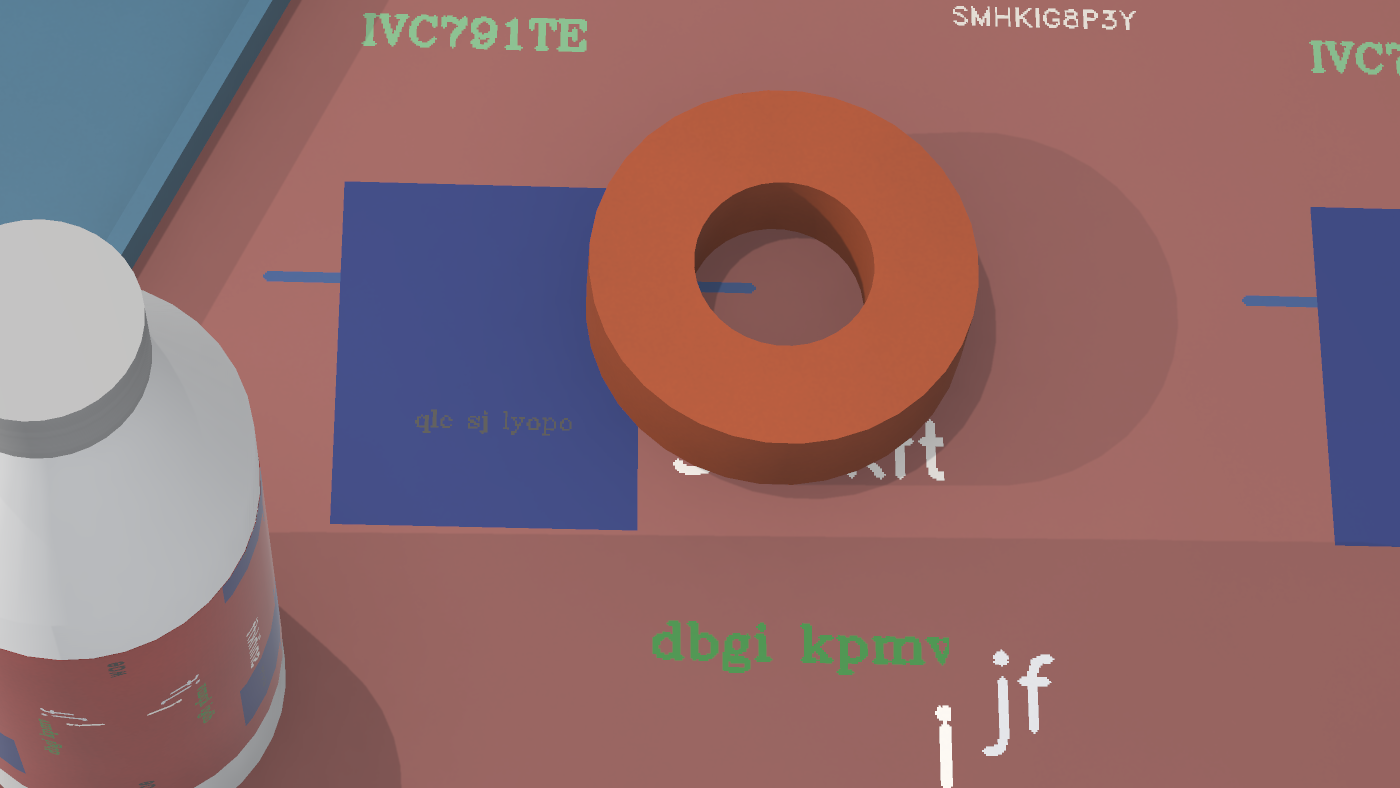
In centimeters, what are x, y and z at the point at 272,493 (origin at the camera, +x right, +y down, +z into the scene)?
(-7.5, 1.8, 65.1)

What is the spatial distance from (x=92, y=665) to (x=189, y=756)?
0.056 meters

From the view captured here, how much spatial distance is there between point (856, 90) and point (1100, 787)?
14.0 centimetres

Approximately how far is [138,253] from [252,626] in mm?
111

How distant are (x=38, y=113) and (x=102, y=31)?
20mm

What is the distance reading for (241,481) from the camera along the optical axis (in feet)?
1.766

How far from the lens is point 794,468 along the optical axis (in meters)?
0.651

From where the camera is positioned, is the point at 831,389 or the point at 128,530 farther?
the point at 831,389

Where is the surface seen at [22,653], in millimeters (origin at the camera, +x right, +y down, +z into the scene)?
(-99, 38, 543)

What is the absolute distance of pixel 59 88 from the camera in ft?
2.221

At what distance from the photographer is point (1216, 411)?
2.193 feet

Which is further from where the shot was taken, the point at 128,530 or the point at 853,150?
the point at 853,150

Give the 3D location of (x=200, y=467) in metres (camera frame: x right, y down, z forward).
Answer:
(-0.071, 0.010, 0.529)

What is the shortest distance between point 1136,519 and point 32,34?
220 millimetres

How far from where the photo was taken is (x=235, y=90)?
68.1cm

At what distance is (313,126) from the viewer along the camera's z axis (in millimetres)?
680

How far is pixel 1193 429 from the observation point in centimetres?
66.7

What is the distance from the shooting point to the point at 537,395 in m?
0.662

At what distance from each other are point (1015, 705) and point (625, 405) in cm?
8.7

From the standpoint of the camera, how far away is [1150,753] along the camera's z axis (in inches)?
25.26
